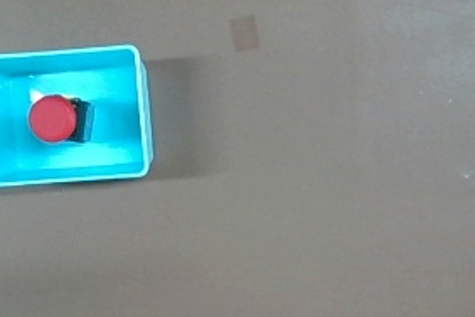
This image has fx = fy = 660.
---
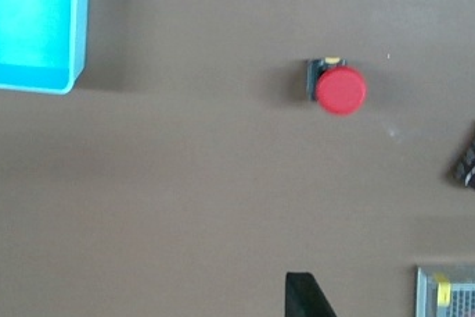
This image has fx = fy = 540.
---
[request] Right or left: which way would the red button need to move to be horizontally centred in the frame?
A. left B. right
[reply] A
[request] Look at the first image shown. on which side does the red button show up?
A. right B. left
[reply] B
